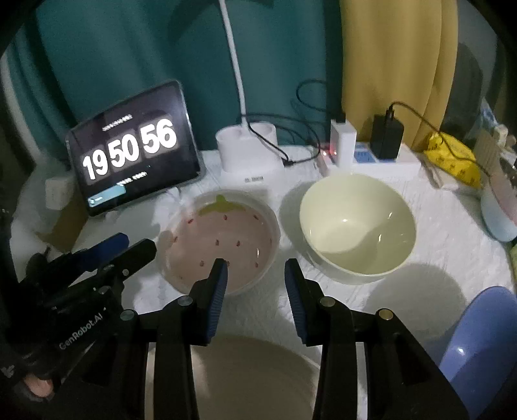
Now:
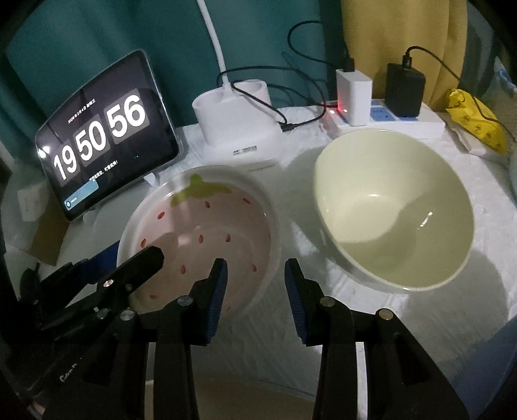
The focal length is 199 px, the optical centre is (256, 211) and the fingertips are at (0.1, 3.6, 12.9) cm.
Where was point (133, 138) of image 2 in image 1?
[163, 156]
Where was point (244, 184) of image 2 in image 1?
[255, 205]
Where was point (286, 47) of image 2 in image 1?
[294, 98]
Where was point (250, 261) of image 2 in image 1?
[254, 260]
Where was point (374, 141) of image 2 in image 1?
[350, 183]
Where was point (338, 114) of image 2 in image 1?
[329, 156]
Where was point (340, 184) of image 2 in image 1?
[322, 211]
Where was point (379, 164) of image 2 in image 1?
[352, 199]
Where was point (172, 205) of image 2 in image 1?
[199, 215]
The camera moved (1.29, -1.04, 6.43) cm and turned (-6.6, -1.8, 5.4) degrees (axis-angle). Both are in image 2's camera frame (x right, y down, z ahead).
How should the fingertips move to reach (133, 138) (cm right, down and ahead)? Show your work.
Match in image 1: (163, 156)
Lens distortion: too large to triangulate
Depth ≈ 21.2 cm
Right of the camera ≈ -16.0 cm
Down from the camera ≈ -9.6 cm
From the fingertips = (right, down, depth) - fingertips = (-16.0, -9.6, 21.2) - (0.1, 3.6, 12.9) = (-16.1, -13.2, 8.3) cm
Is that point where the fingertips would close? no
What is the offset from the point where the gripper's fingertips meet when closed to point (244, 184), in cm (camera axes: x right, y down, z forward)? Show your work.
Match in image 1: (255, 205)
Lens distortion: small
Corrected for the turn = (255, 205) rotated by (6.6, 1.8, -5.4) degrees = (260, 182)
Shift in x = 260 - 244 = 16 px
Pixels from centre = 260 - 256 = 4 px
Depth = (focal length × move right - pixels from centre × move ahead) / shift = (199 × 1.29 - 4 × 6.43) / 16 = (256.71 - 25.72) / 16 = 230.99 / 16 = 14.4 cm
Right of the camera = (x - centre x) × depth / focal length = (244 - 256) × 14.4 / 199 = -0.9 cm
Down from the camera = (y - centre y) × depth / focal length = (184 - 211) × 14.4 / 199 = -2.0 cm
From the fingertips = (right, down, depth) - fingertips = (-0.9, -2.0, 14.4) - (0.1, 3.6, 12.9) = (-1.0, -5.6, 1.5) cm
Is that point where the fingertips would close? no
